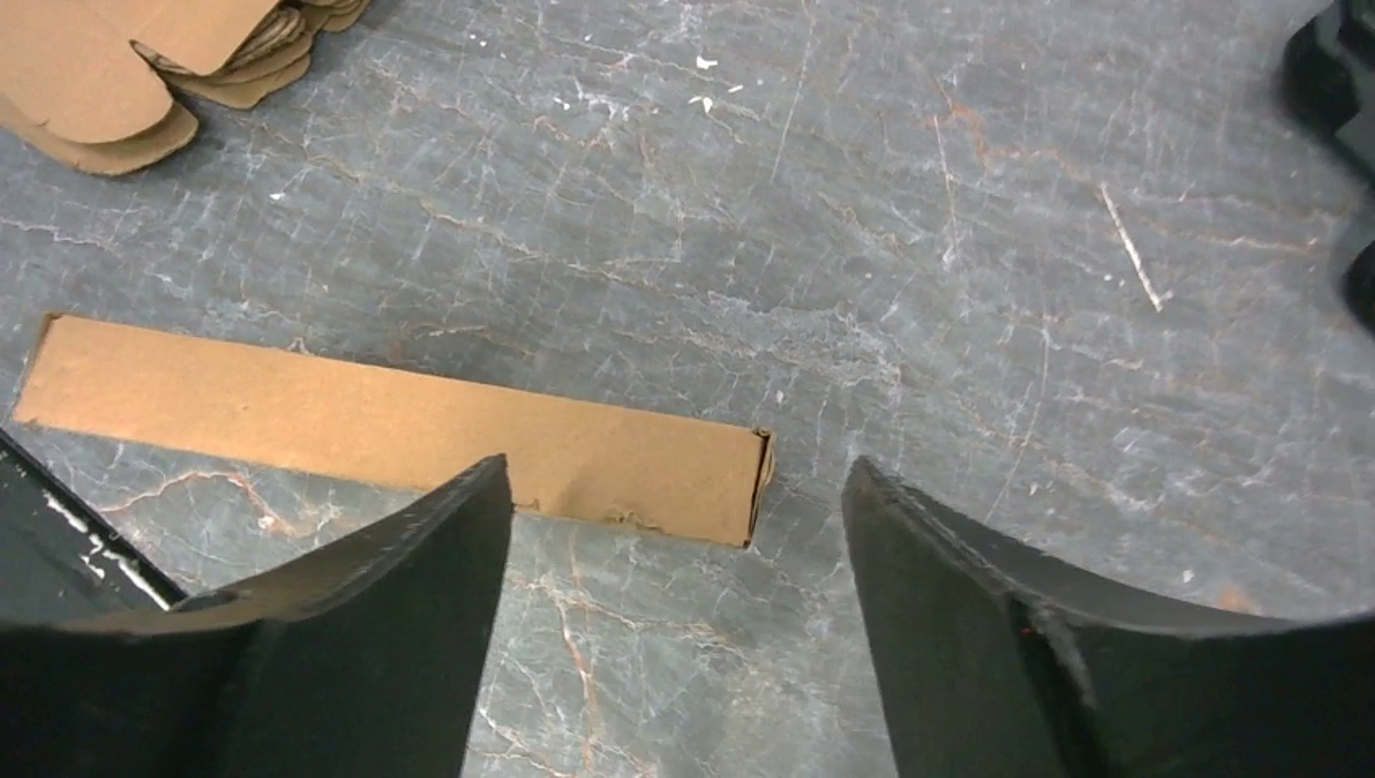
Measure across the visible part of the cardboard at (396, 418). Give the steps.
Actual size ≈ 3.0 cm
Edge pixels: (385, 485), (404, 372)
Apparent size = √((404 − 385)² + (485 − 372)²) = 115 px
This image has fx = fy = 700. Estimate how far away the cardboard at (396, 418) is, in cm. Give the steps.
Depth = focal length × actual size / apparent size = 700 × 3.0 / 115 = 18.3 cm
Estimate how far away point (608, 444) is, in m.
0.182
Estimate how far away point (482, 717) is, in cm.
28.6
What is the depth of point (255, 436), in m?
0.180
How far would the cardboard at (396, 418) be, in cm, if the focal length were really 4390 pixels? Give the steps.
Depth = focal length × actual size / apparent size = 4390 × 3.0 / 115 = 114.5 cm
